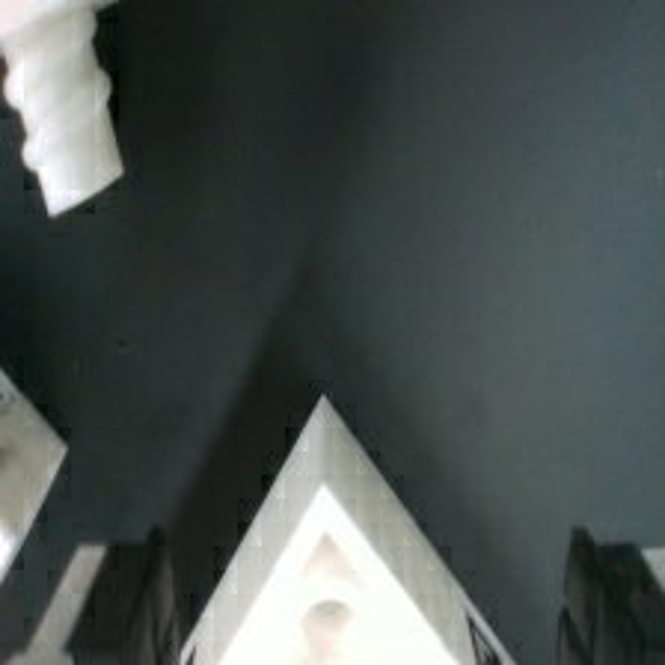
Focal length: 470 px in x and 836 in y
Estimate how far from the lens the spot at <66, 126> is. Use millimeters. Reply in plain English.
Along the camera's viewing axis, the spot at <66, 126> is 117 mm out.
The spot at <610, 485> vs the spot at <639, 123>, which is nearer the lens? Reply in plain English.
Between the spot at <610, 485> and the spot at <639, 123>, the one that comes first in depth is the spot at <639, 123>.
What's the distance from my viewpoint to the spot at <378, 598>, in millimeters? Reply in plain English.
In camera coordinates, the spot at <378, 598> has a depth of 147 mm.
Depth reading at the spot at <482, 238>, in millimeters? Reply in plain English.
The distance from the camera to the spot at <482, 238> comes out to 153 mm.
distance camera the spot at <601, 66>
Use millimeters. Reply in plain English.
From where the picture was taken, the spot at <601, 66> is about 143 mm away.
i need the depth for the spot at <586, 105>
Use millimeters. Reply in plain English.
The spot at <586, 105> sits 145 mm from the camera.
